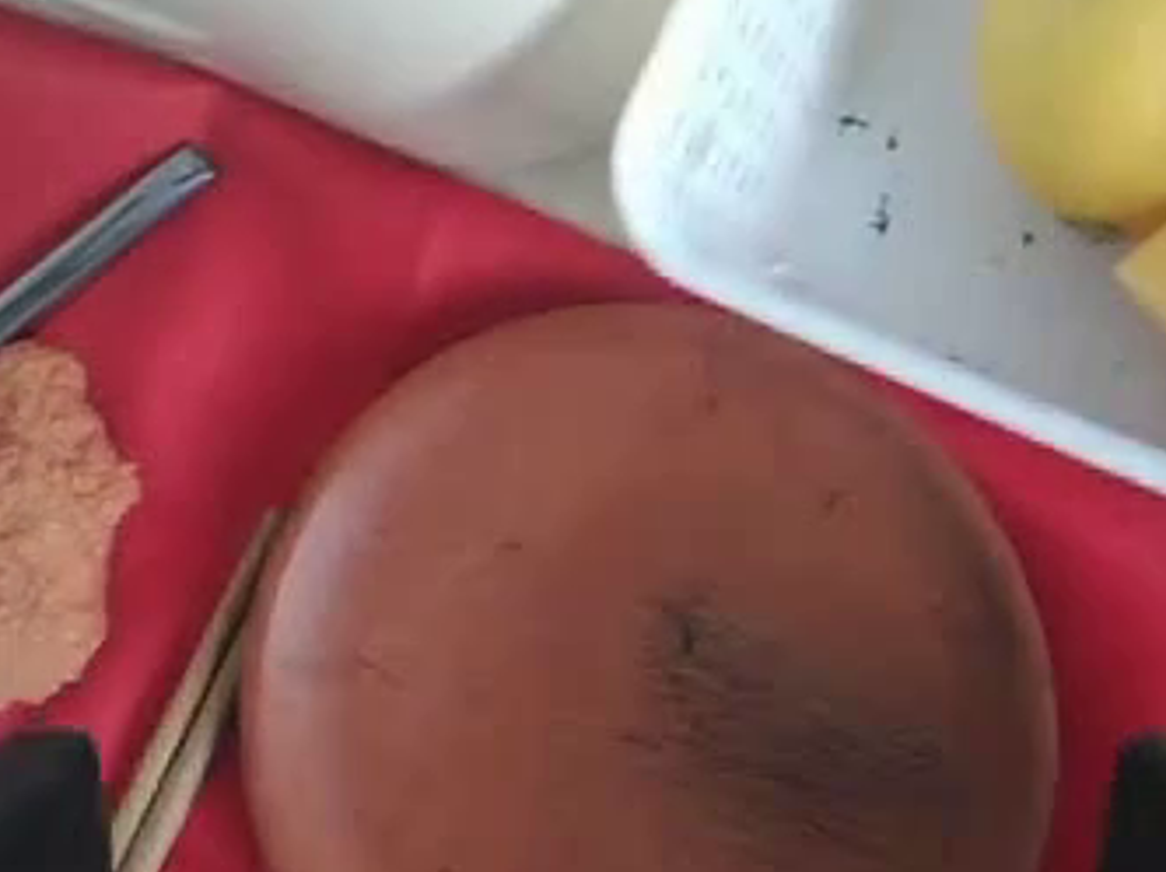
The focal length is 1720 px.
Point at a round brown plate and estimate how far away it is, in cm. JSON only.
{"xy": [646, 705], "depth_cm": 31.9}
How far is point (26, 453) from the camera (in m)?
0.34
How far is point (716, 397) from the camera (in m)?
0.32
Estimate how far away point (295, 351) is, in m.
0.35
